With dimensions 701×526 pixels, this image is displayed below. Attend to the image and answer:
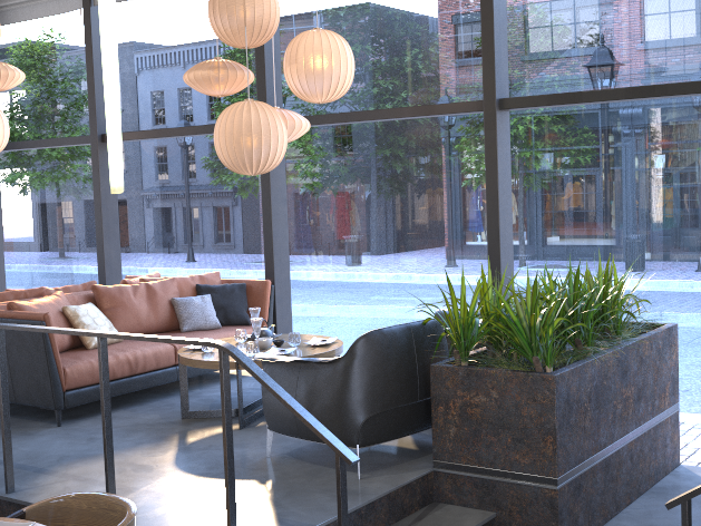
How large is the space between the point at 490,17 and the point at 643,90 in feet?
3.92

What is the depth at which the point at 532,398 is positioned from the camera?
4739 millimetres

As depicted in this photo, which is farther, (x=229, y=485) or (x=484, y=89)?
(x=484, y=89)

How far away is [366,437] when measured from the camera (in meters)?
4.98

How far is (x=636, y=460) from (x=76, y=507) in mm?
3084

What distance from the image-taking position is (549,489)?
472 cm

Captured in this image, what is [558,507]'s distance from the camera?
4707mm

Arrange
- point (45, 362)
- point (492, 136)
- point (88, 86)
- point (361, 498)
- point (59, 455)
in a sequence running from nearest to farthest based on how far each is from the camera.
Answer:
1. point (361, 498)
2. point (59, 455)
3. point (45, 362)
4. point (492, 136)
5. point (88, 86)

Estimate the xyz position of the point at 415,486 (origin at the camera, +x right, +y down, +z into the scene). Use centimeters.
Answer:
(33, 113, 497)

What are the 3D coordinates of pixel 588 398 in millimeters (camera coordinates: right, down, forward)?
(1214, 689, 4988)

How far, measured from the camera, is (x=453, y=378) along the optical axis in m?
4.99

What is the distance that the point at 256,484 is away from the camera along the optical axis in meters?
4.97

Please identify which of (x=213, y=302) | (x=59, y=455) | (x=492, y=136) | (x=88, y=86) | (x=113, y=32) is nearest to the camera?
(x=113, y=32)

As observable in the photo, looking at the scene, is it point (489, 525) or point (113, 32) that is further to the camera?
point (489, 525)

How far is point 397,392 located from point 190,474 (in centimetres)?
117

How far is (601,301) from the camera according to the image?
566 centimetres

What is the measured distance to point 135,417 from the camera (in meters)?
6.59

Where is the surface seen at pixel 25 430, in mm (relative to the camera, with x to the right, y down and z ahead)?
(-2059, 1063, 6357)

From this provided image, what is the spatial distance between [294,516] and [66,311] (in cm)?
313

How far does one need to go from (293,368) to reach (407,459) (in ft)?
2.58

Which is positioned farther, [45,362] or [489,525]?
[45,362]

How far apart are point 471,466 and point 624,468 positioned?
39.5 inches

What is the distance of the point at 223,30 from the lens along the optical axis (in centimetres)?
634
